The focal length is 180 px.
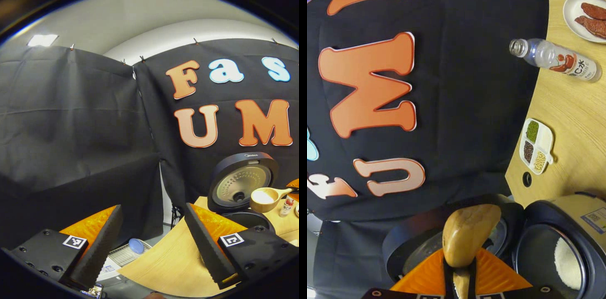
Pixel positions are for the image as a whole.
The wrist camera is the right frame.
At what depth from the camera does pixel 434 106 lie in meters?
0.537

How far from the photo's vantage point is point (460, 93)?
51.7 cm

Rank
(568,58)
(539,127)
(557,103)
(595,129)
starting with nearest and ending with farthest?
(568,58) < (595,129) < (557,103) < (539,127)

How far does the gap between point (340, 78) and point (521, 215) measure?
61.1 cm

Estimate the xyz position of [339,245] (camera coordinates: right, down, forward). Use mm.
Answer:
(-781, 690, 794)

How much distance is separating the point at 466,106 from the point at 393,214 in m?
0.772

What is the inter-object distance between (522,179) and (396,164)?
511 millimetres

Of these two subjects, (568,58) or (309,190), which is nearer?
(568,58)

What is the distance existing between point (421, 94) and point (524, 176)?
502 millimetres

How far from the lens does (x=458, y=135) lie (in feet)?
2.042

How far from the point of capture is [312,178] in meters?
0.627

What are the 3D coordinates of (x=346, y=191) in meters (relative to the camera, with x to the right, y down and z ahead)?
(-0.541, 0.220, 0.717)

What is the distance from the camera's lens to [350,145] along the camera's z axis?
1.864 ft

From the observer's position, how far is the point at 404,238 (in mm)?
166

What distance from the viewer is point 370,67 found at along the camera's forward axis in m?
0.411

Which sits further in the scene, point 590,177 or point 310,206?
point 310,206

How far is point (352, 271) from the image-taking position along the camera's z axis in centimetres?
70.3

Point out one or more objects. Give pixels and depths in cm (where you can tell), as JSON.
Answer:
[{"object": "small divided dish", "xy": [537, 145], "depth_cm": 51.1}, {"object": "spoon", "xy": [470, 232]}, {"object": "bottle", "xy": [555, 60], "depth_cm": 21.8}]
